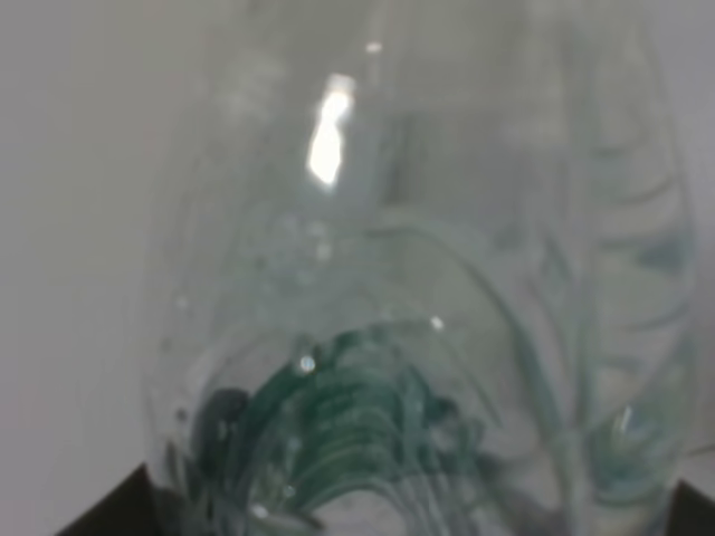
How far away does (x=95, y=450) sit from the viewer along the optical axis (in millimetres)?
269

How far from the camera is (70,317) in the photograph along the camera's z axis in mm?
259

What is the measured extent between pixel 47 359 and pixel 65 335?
11 mm

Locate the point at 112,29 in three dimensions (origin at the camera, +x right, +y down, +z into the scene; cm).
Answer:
(-9.2, -8.9, 25.9)

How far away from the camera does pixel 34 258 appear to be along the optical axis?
0.851ft

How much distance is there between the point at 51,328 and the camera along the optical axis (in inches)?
10.16

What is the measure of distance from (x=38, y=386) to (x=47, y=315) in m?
0.027

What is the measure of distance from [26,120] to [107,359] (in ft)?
0.313

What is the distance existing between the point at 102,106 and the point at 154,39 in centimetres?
3.4

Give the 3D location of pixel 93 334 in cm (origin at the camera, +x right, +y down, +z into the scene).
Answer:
(-10.0, 2.7, 26.1)

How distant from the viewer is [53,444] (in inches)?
10.39

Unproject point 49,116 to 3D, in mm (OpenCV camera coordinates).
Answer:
(-115, -55, 258)

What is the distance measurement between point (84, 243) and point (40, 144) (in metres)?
0.041

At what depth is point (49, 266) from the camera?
10.21 inches

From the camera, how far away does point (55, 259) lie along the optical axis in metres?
0.260

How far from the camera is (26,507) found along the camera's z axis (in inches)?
10.45

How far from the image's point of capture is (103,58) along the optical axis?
25.8 cm

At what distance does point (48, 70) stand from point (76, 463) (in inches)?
5.94
